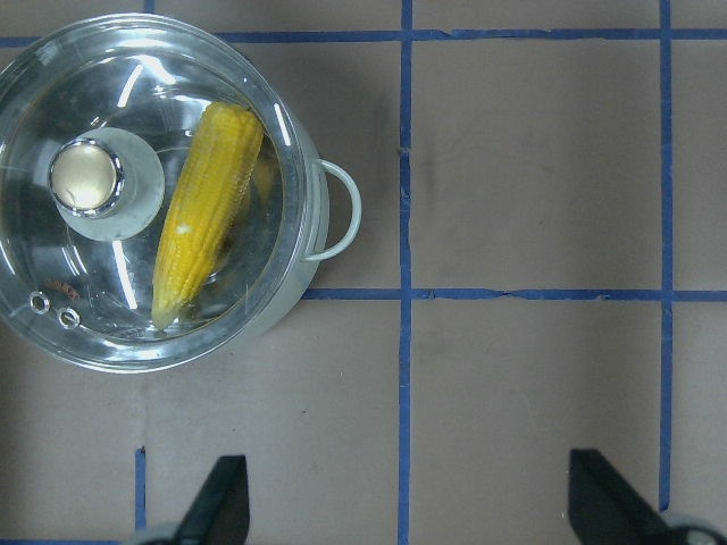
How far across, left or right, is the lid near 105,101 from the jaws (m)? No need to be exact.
That's 0.22 m left.
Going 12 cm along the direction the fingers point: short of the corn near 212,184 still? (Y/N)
Y
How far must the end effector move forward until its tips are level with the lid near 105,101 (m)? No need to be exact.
0.27 m in the pointing direction.
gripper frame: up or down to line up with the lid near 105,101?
In the gripper frame, the vertical direction toward the lid near 105,101 is up.
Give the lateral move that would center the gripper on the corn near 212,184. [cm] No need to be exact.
13 cm left to line up with the corn near 212,184.
